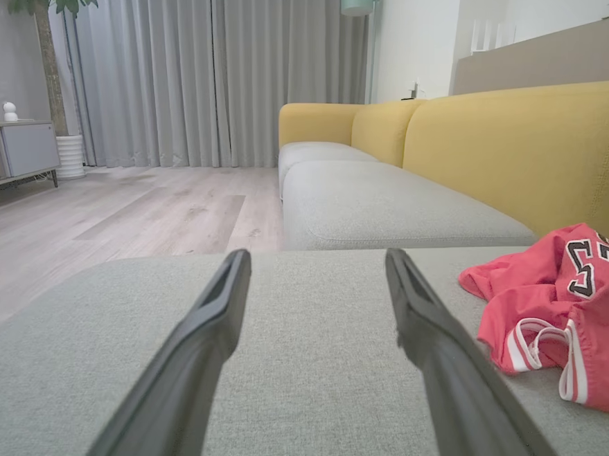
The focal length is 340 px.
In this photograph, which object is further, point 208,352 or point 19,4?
point 19,4

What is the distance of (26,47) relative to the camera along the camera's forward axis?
2.775 m

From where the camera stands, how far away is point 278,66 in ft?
11.780

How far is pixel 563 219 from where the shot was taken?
29.16 inches

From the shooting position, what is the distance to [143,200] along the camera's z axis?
236.4 cm

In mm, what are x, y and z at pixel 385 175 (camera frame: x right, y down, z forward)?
(307, -200, 1276)

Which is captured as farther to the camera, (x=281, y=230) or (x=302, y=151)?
(x=302, y=151)

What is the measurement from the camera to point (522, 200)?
0.873m

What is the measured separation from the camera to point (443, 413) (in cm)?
6.7

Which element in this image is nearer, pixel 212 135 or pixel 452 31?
pixel 452 31

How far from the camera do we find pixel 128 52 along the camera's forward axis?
342.0 centimetres

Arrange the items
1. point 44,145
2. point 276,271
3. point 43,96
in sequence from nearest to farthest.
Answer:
point 276,271 → point 44,145 → point 43,96

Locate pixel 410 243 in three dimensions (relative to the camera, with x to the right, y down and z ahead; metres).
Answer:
(0.225, 0.032, 0.711)

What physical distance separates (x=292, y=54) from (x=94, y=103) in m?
2.102

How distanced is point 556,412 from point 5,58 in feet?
12.006

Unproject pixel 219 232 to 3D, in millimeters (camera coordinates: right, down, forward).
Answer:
(-432, 21, 1742)

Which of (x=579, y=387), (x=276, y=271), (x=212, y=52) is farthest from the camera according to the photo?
(x=212, y=52)

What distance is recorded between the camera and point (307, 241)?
75.1cm

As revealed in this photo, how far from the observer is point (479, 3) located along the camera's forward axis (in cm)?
173.5

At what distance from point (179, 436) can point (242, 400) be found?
0.214 m

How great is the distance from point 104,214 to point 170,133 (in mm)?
1911

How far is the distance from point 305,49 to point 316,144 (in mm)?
1662

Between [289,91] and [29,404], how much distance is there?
378.4 cm
